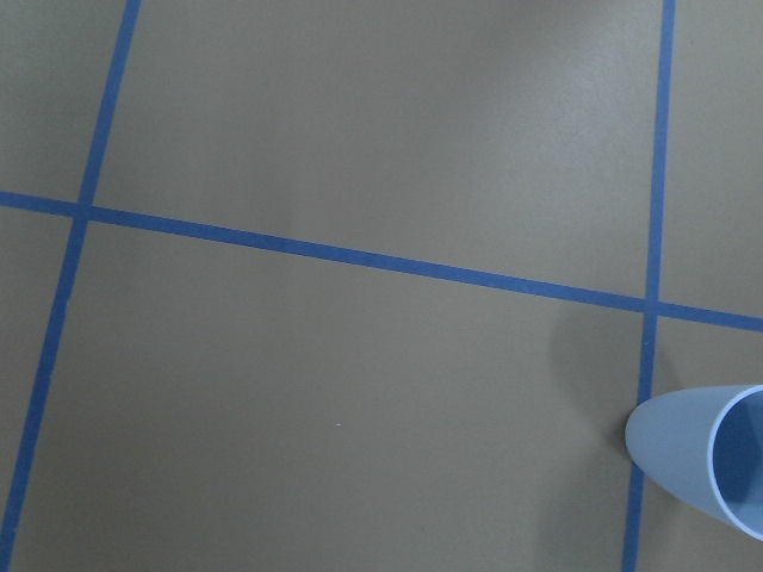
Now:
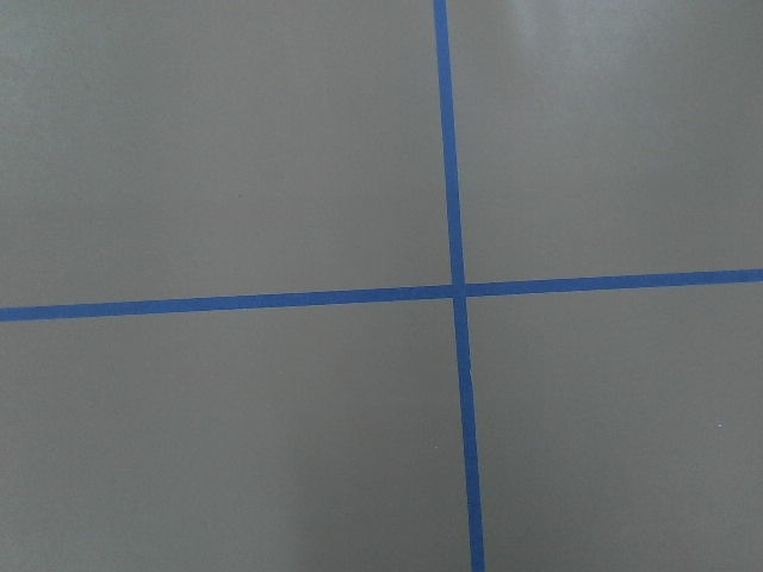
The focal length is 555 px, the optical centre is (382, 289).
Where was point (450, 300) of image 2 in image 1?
[69, 220]
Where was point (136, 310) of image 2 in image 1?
out of view
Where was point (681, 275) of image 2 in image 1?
[338, 250]
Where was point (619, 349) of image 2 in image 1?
[244, 315]
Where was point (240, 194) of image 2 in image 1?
out of view
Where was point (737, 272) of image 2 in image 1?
[402, 260]
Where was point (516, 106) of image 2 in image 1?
[207, 32]
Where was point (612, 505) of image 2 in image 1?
[186, 488]
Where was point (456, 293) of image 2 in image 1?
[78, 213]
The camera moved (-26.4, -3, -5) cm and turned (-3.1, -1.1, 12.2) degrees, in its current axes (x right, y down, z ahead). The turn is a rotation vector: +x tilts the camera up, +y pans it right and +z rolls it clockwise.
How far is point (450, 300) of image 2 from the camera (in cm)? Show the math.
In image 1: (69, 220)
Lens distortion: small
Corrected for the turn = (69, 220) rotated by (3.1, 1.1, -12.2) degrees = (71, 257)
Disparity in x = 71 - 450 = -379 px
Pixels from centre = 71 - 382 = -311 px
Depth = (focal length × move right - pixels from centre × move ahead) / disparity = (555 × (-26.4) - (-311) × (-5)) / (-379) = (-14652 - 1555) / (-379) = -16207 / (-379) = 42.8 cm
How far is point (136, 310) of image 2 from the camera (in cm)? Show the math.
In image 1: out of view, so can't triangulate
Depth by eye ≈ 42.0 cm
